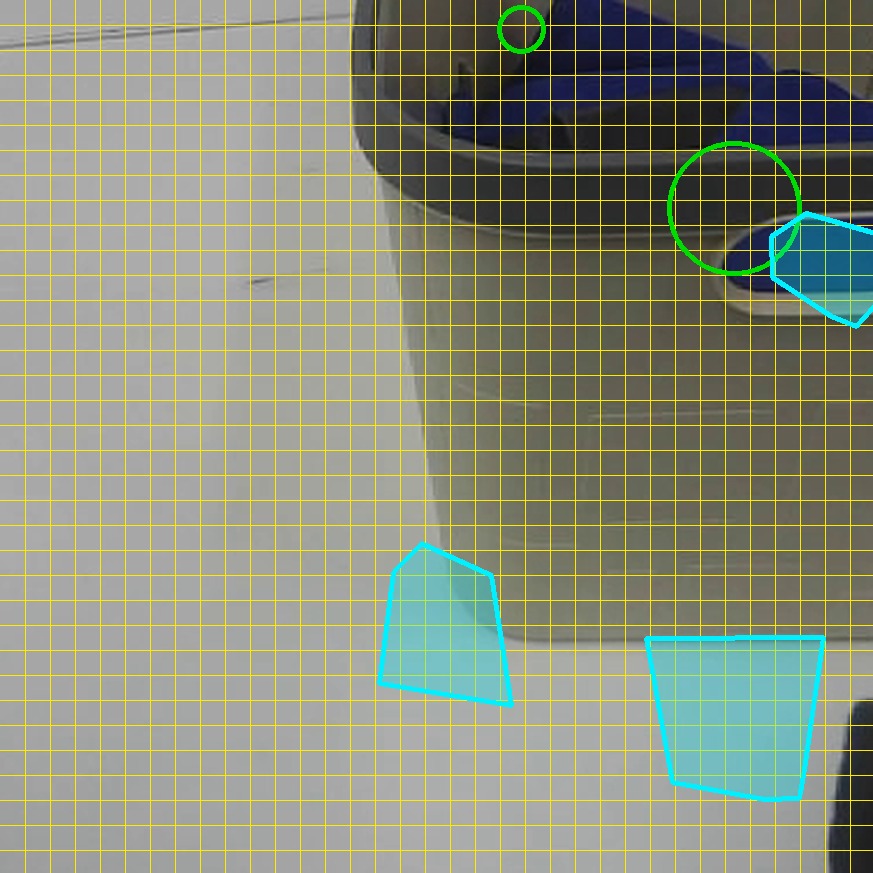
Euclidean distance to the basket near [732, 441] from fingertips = 0.212 meters
